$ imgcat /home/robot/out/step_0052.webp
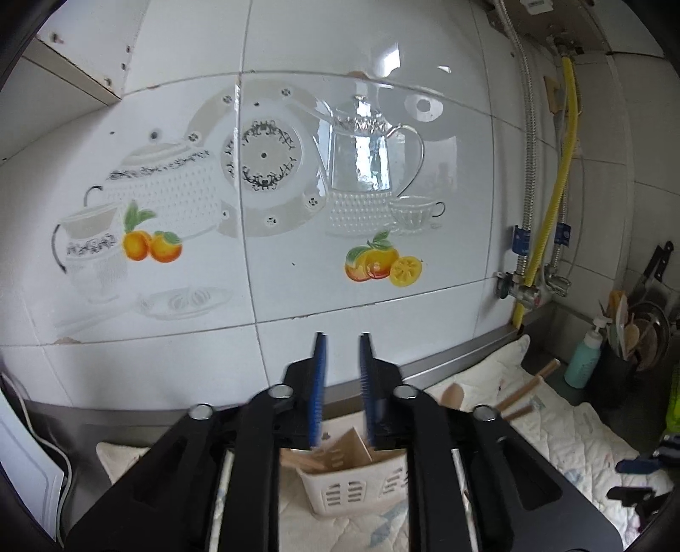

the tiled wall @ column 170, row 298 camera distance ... 21.6cm
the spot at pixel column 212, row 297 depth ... 23.2cm
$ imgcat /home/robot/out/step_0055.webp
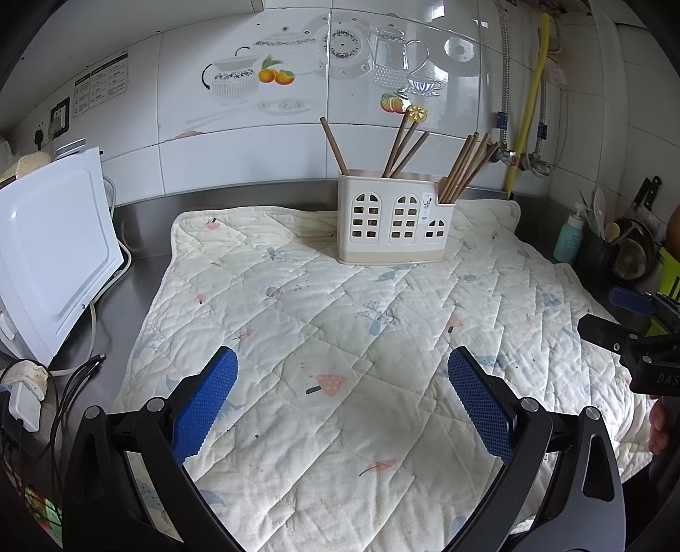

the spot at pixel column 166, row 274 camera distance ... 37.8cm
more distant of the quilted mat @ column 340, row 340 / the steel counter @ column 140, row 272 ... the steel counter
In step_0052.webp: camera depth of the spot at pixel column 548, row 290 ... 39.7cm
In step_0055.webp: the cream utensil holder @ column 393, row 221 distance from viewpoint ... 39.1cm
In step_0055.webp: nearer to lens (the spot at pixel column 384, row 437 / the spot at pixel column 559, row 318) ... the spot at pixel column 384, row 437
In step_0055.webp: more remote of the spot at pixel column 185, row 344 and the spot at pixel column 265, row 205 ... the spot at pixel column 265, row 205
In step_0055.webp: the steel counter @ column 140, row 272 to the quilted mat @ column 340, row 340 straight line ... 41.7cm
